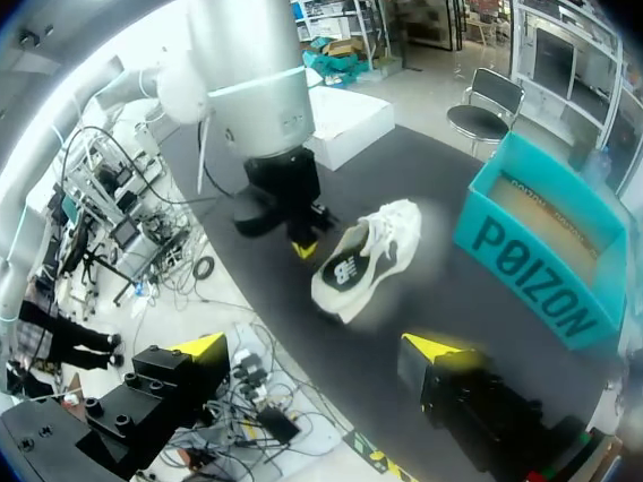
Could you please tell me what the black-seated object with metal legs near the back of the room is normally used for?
Sitting on
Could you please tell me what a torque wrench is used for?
Tightening bolts to a set torque
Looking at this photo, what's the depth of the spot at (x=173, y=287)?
~1574 millimeters
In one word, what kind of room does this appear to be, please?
Laboratory
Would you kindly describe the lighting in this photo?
Bright indoor lighting
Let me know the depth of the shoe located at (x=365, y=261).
~391 millimeters
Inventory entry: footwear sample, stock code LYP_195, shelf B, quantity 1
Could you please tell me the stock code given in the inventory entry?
The stock code is LYP_195.
